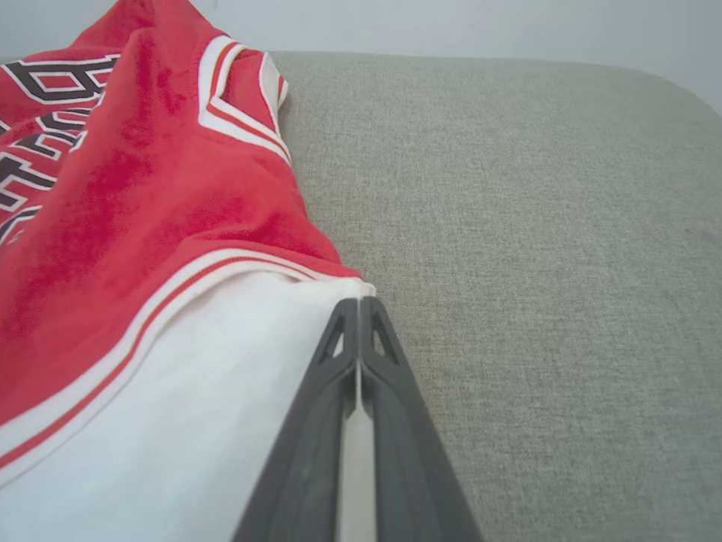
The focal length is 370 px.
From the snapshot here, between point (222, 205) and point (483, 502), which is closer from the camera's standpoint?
point (483, 502)

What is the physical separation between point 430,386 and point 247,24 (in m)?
0.503

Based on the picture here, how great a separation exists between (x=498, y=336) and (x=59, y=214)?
0.606ft

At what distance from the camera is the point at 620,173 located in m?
0.206

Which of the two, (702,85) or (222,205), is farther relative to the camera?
(702,85)

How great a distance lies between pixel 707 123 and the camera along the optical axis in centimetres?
26.4

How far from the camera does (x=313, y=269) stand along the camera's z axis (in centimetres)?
13.9

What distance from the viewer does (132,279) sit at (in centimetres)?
14.4

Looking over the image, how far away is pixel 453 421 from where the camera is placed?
11.9 centimetres

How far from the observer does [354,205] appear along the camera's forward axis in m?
0.180

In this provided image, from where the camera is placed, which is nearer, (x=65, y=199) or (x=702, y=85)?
(x=65, y=199)

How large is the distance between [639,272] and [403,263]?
106 mm

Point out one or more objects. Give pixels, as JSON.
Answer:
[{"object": "white sleeve", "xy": [191, 391]}]

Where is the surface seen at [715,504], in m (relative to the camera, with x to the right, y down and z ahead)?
(0.113, 0.074, 0.102)

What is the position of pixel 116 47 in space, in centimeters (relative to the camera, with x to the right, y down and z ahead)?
(-16.0, -14.7, 25.0)

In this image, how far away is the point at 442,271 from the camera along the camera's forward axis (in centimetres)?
15.6

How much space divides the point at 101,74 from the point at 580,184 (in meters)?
0.287

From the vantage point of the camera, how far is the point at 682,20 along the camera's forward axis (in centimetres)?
42.0
